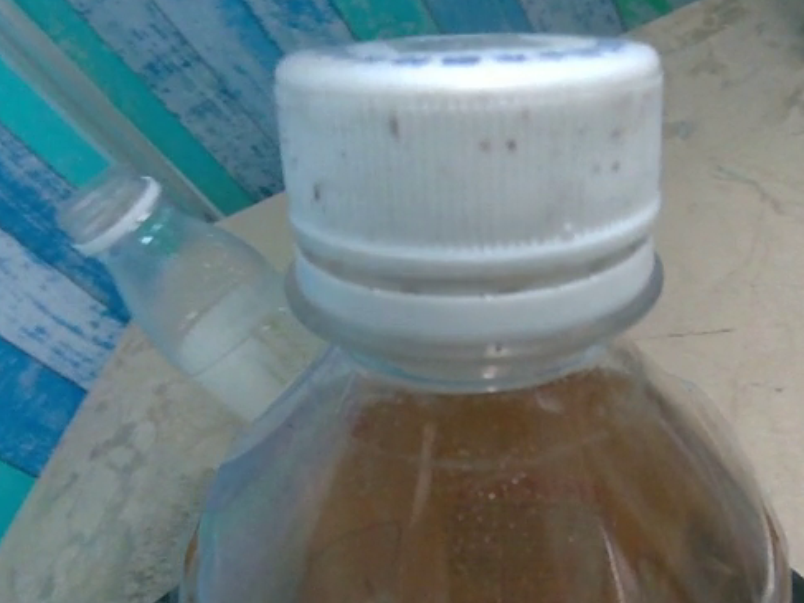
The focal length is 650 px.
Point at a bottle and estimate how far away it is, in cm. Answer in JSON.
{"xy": [203, 293], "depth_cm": 27.1}
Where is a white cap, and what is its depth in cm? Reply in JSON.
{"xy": [474, 175], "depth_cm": 3.9}
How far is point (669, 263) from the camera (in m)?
0.363
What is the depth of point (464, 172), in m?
0.039
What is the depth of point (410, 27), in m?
0.640
